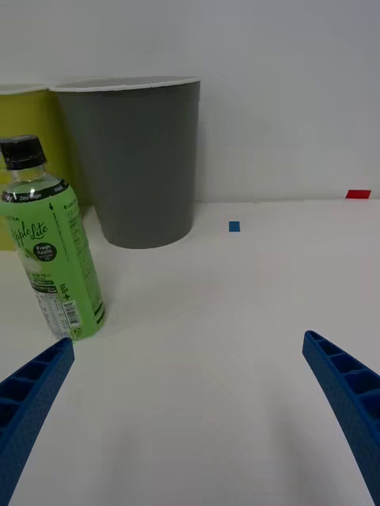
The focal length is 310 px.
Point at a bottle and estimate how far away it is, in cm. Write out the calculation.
Location: (45, 224)
Opposite edges: (17, 249), (81, 222)
Size in pixels = √((81 − 17)² + (249 − 222)²) = 69 px
True size ≈ 6.0 cm
Depth = focal length × true size / size in pixels = 310 × 6.0 / 69 = 27.0 cm
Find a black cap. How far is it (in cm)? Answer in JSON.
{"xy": [21, 152], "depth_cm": 23.9}
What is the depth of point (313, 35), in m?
0.469
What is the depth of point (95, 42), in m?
0.491
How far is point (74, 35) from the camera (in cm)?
48.7
